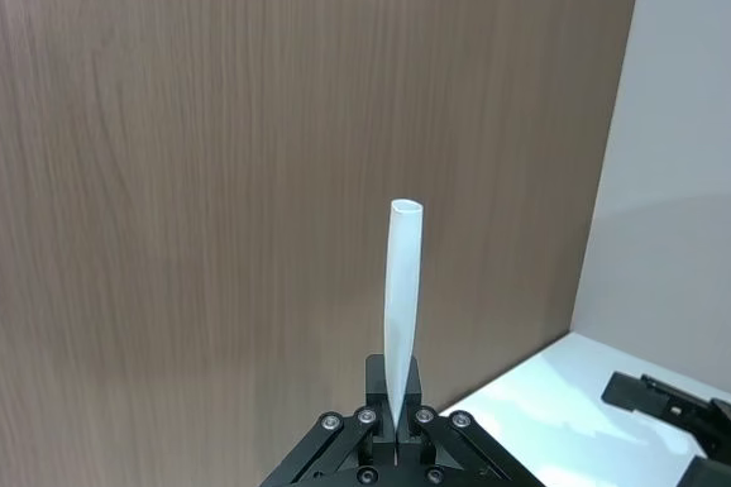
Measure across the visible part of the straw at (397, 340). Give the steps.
Physical span ≈ 7.1 cm
Edge pixels: (392, 424), (407, 200)
Apparent span = √((407 − 392)² + (424 − 200)²) = 225 px
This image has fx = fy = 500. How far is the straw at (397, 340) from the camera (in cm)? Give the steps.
Depth = focal length × physical span / apparent span = 500 × 7.1 / 225 = 15.8 cm
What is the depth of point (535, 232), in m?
0.637
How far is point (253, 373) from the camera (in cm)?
38.3
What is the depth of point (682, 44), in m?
0.620
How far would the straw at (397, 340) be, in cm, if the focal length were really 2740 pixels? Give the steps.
Depth = focal length × physical span / apparent span = 2740 × 7.1 / 225 = 86.5 cm
